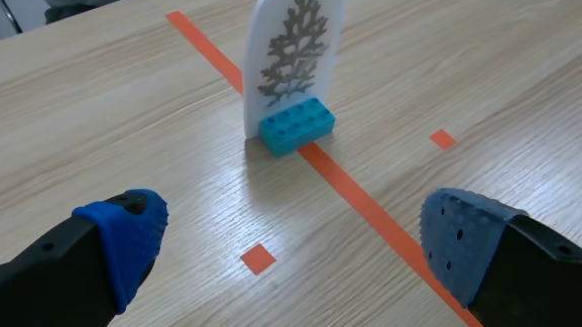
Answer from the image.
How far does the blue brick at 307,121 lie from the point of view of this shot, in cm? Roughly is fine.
35
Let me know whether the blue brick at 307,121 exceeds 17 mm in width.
Yes
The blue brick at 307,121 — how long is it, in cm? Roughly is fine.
7
